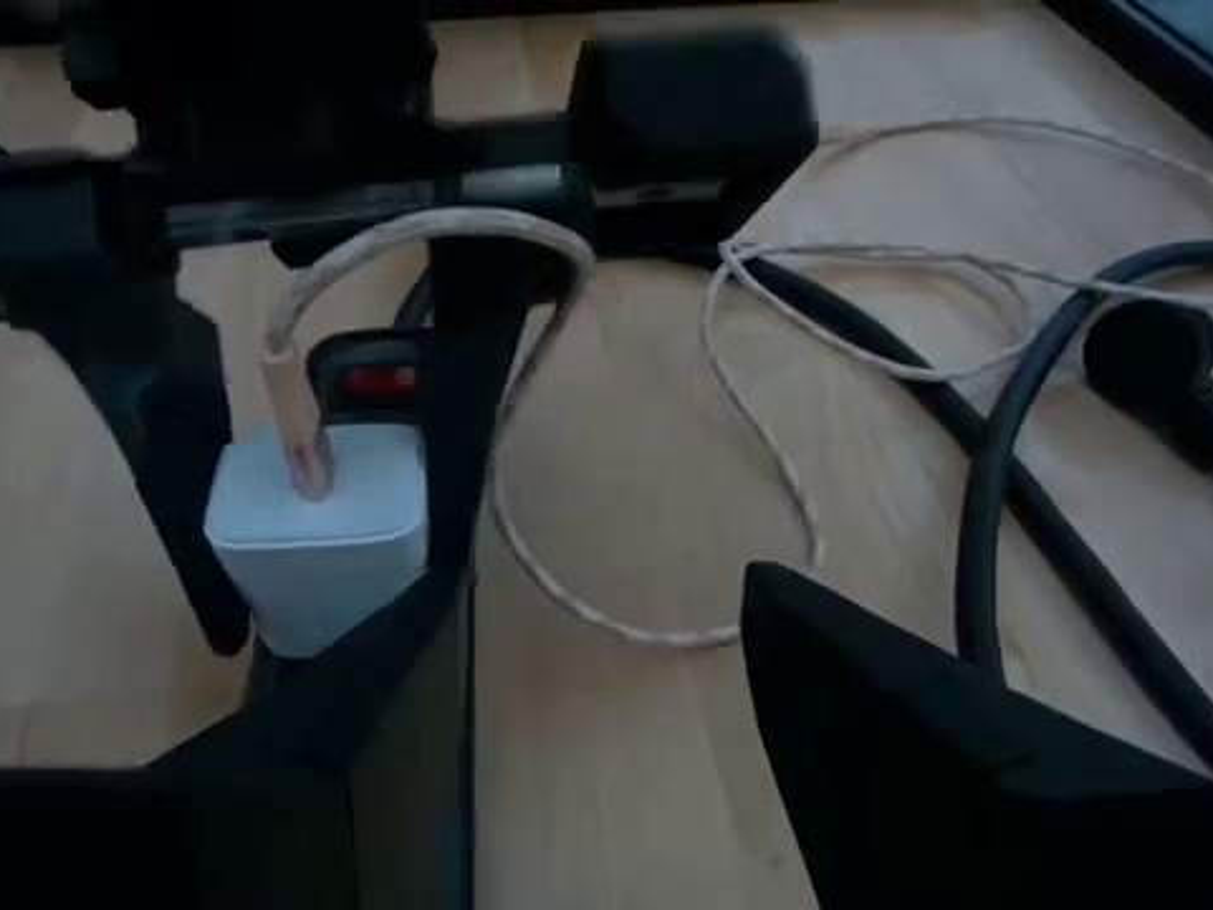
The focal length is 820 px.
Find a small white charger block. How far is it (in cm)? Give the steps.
Position in the image: (322, 557)
Edges: (211, 540), (425, 540)
Span in the image = 425 - 211 = 214 px
True span ≈ 4.3 cm
Depth = focal length * true span / span in the image = 820 * 4.3 / 214 = 16.5 cm
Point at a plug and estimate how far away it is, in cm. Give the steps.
Position in the image: (1153, 339)
Edges: (1132, 303), (1195, 466)
Span in the image = sqrt((1195 - 1132)^2 + (466 - 303)^2) = 175 px
True span ≈ 5.4 cm
Depth = focal length * true span / span in the image = 820 * 5.4 / 175 = 25.3 cm
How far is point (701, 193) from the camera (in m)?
0.15
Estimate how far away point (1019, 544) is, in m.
0.23
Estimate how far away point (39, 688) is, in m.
0.20
